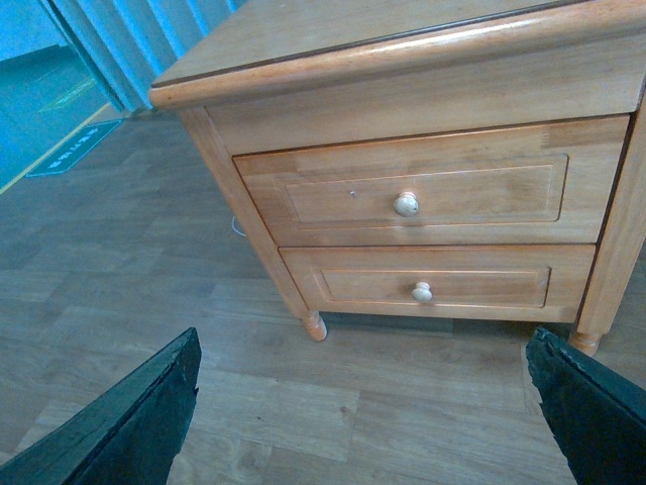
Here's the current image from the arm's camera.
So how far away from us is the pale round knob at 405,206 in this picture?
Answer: 41.5 centimetres
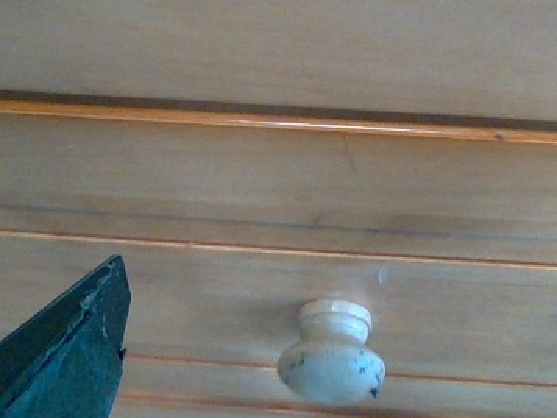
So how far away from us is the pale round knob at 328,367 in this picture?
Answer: 14.2 centimetres
